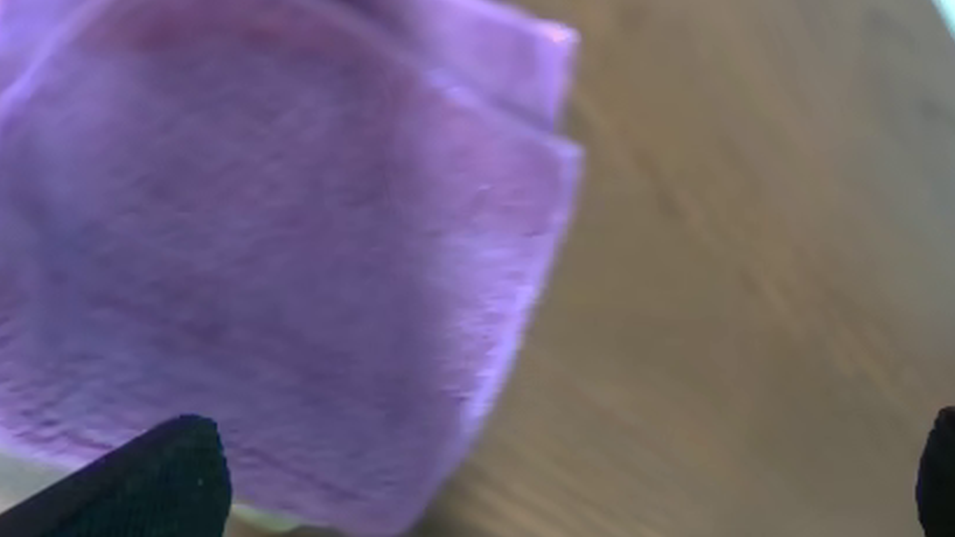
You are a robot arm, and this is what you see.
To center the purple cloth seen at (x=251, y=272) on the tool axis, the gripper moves 8 centimeters left and 4 centimeters down.
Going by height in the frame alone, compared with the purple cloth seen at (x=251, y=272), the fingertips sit lower.
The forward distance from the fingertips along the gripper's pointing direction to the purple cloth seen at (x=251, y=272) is 10 centimeters.
